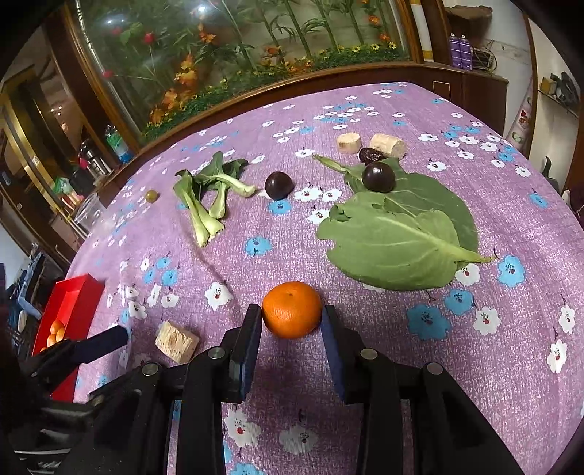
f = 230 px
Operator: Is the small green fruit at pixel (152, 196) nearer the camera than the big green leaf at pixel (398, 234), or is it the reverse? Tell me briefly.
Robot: The big green leaf, I think.
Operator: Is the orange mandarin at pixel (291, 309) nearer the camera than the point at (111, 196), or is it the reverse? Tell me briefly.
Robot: The orange mandarin at pixel (291, 309), I think.
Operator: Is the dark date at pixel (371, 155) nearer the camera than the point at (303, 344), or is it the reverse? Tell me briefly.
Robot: The point at (303, 344), I think.
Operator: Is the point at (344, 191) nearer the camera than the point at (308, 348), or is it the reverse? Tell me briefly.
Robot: The point at (308, 348), I think.
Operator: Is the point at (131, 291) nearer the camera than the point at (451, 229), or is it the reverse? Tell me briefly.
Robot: The point at (451, 229), I think.
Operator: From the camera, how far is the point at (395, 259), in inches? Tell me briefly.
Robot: It's about 5.3 inches away.
